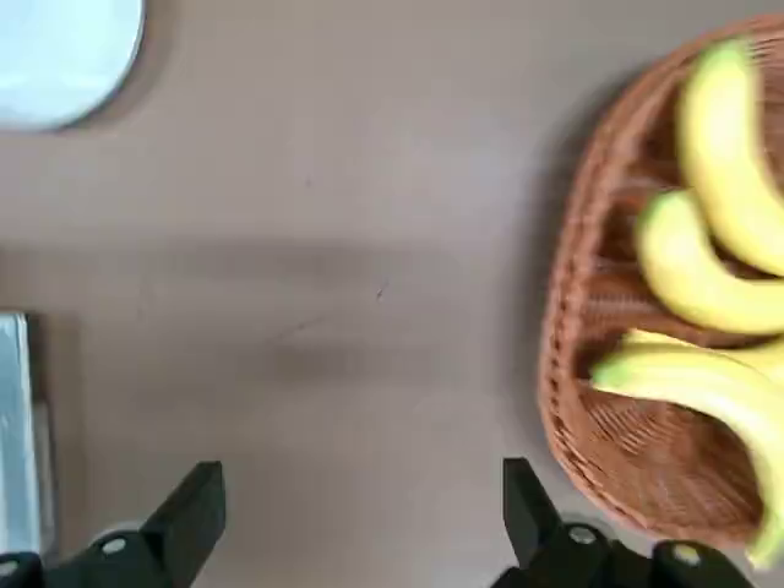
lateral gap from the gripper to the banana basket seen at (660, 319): 19.4 centimetres right
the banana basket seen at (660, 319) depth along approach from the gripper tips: 17.7 centimetres
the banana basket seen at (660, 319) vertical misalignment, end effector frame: 1.8 centimetres up
